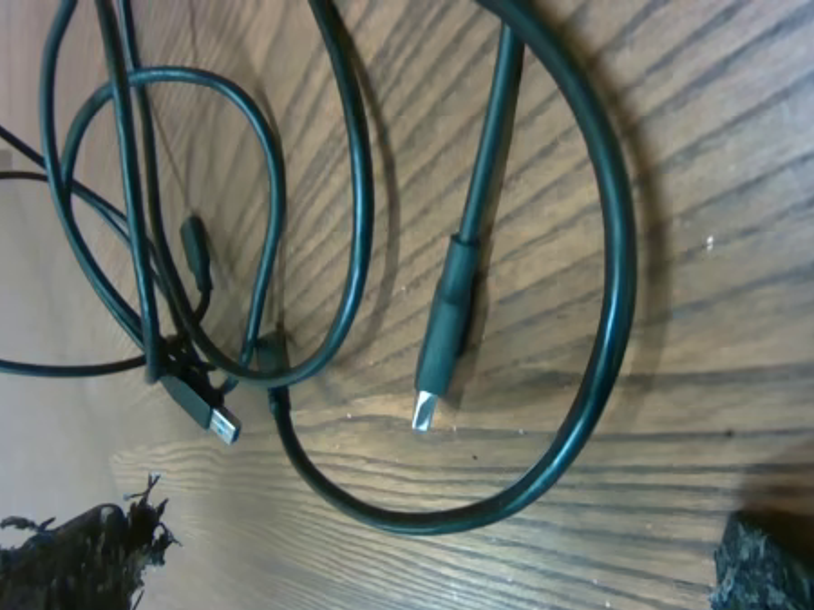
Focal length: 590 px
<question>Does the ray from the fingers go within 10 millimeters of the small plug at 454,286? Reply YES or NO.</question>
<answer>NO.</answer>
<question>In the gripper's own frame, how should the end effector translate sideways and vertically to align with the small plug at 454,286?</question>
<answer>4 millimeters right and 25 millimeters up.</answer>
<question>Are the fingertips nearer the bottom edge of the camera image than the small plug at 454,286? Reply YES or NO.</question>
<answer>YES.</answer>
